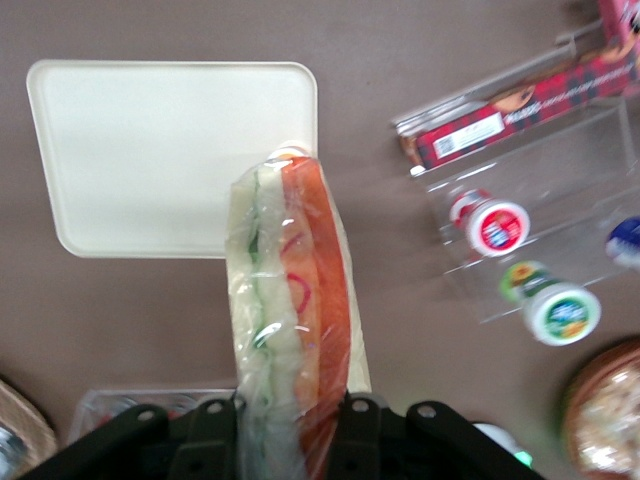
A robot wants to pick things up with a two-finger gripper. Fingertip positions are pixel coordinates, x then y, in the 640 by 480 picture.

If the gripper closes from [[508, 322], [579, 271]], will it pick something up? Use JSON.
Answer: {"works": true}

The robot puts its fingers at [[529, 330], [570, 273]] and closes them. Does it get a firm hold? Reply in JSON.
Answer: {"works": true}

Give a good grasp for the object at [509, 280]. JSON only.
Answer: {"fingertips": [[518, 331], [578, 273]]}

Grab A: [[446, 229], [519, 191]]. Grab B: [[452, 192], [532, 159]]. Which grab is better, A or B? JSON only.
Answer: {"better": "A", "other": "misses"}

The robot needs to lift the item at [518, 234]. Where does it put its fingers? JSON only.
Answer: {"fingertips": [[465, 253], [511, 191]]}

